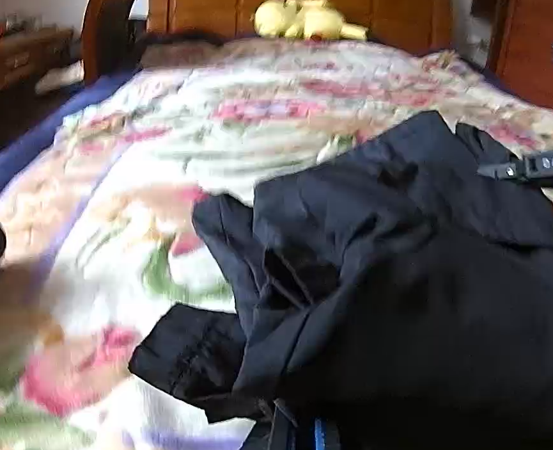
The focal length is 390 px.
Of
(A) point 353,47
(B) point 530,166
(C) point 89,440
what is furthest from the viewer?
(A) point 353,47

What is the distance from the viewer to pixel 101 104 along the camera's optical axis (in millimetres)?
791

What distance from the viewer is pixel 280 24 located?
4.805 ft

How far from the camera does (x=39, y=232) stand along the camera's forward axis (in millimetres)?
347

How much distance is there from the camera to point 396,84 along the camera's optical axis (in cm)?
110.1

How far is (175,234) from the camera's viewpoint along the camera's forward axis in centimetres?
33.4

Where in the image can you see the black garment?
(443, 294)

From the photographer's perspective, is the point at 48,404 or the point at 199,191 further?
the point at 199,191

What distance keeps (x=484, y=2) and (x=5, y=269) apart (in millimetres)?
2140

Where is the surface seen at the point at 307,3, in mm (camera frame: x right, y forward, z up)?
(108, 1504, 965)

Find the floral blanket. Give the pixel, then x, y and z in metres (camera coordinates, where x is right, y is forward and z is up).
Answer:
[137, 191], at (-0.150, 0.412, 0.041)

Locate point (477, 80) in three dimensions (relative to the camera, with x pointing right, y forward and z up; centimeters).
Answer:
(72.6, 129.0, 58.5)

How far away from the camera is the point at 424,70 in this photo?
4.400 ft

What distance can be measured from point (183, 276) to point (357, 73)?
43.70 inches

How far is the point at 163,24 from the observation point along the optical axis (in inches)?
61.99

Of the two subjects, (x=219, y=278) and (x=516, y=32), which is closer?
(x=219, y=278)

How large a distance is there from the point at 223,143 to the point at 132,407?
1.375ft

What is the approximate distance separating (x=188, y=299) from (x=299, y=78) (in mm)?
899

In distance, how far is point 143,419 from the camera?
16.7 centimetres
